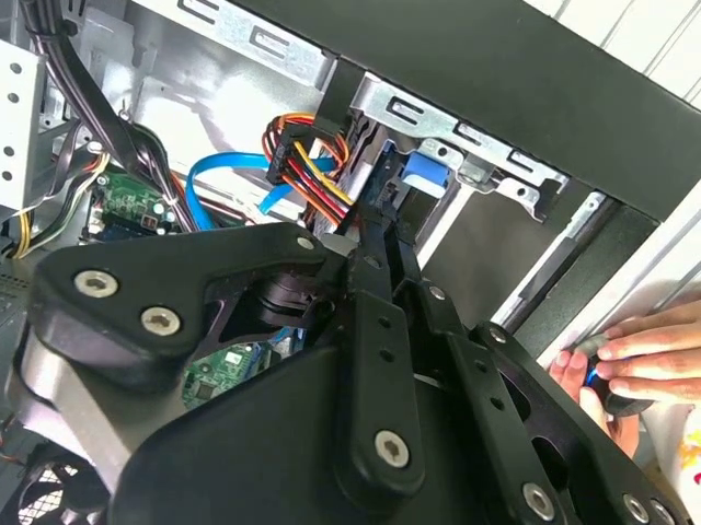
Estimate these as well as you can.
As far as I can tell, point column 101, row 104 is eighteen centimetres from the camera.
The photo places point column 52, row 432 at a depth of seven centimetres.
Comparing point column 129, row 128 with point column 640, row 222, the object at greater depth is point column 129, row 128.
Seen from the camera, point column 609, row 111 lies at a depth of fourteen centimetres.
